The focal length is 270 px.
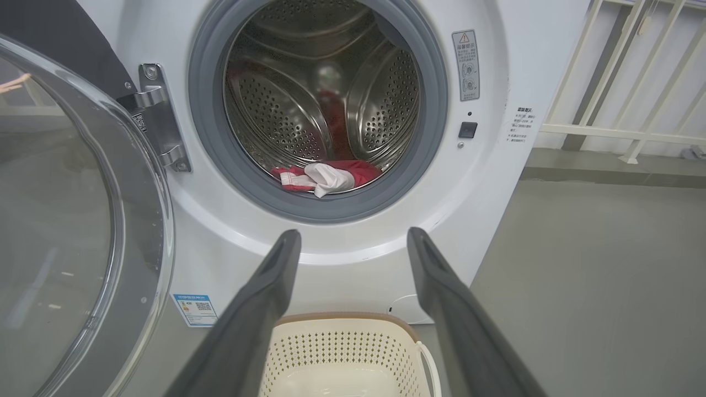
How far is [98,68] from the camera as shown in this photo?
0.24 metres

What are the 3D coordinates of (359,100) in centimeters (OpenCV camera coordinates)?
(1.3, -30.7, 72.2)

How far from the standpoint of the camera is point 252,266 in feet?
1.57

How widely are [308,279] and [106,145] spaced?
367 mm

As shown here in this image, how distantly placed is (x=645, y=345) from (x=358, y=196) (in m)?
0.81

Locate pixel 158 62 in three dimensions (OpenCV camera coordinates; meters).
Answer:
(-0.235, -0.182, 0.307)

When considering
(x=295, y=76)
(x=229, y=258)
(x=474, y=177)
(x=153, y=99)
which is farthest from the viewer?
(x=295, y=76)

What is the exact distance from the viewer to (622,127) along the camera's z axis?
139.7 cm

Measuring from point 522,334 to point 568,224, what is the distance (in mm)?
643

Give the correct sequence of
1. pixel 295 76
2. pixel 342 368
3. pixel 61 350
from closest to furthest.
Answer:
pixel 61 350
pixel 342 368
pixel 295 76

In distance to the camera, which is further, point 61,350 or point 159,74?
point 159,74

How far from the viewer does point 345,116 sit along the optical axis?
0.73m

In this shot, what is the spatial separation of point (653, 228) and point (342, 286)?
135.3 cm

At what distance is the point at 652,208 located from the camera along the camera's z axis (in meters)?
1.17

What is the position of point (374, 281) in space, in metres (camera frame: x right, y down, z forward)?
(0.039, 0.132, 0.523)

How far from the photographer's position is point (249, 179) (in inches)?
16.00

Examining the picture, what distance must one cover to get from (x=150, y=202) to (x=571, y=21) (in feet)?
1.59

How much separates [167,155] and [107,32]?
143mm

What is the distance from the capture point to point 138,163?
22.1 cm

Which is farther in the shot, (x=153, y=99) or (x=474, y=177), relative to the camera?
(x=474, y=177)

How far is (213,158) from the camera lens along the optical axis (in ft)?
1.24

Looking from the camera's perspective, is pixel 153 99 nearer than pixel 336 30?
Yes

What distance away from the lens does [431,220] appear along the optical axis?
45.4 cm
